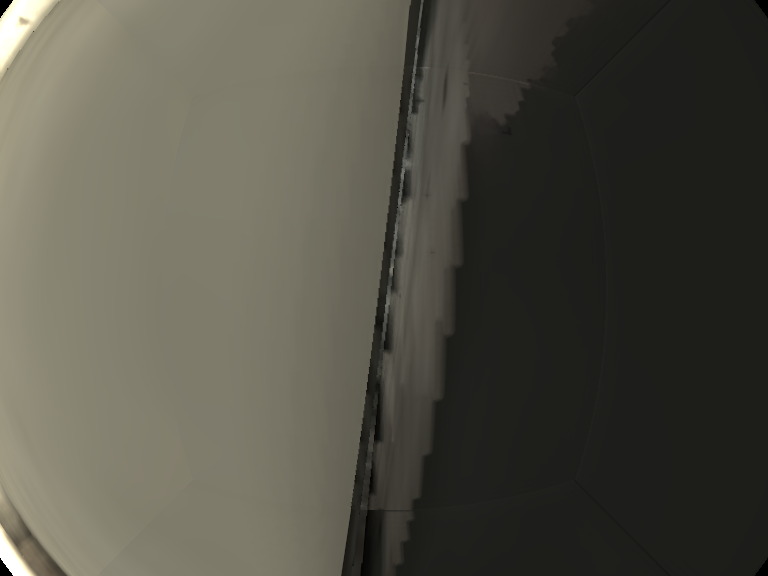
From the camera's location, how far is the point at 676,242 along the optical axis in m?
0.04

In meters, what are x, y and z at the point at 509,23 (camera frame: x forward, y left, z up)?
(0.114, -0.082, 0.173)

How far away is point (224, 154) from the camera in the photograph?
6.6cm

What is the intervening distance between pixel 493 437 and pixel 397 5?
185mm

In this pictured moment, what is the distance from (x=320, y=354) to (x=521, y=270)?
3.78 inches

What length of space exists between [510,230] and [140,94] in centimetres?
18.7

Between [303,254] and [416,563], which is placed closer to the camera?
[303,254]

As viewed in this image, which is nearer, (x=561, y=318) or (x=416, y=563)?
(x=561, y=318)

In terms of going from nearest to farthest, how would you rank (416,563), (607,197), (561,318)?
(607,197), (561,318), (416,563)

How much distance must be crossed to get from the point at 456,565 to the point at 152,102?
0.27 metres

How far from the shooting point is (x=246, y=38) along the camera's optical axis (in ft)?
0.21

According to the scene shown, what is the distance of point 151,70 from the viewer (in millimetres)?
66

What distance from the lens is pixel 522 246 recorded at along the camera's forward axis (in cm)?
11.9

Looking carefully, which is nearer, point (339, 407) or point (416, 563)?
point (339, 407)

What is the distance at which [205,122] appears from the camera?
66 millimetres

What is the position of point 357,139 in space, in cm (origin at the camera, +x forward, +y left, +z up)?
(6.6, 0.7, 3.8)

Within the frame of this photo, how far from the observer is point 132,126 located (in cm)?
6.7

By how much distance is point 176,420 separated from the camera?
69 mm

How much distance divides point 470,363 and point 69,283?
0.23 meters

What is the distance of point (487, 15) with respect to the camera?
0.15m

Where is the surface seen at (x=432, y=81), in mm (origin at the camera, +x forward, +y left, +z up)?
(659, -140, 597)

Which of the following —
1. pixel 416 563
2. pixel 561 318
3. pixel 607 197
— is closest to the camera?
pixel 607 197

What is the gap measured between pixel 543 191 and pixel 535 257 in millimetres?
28
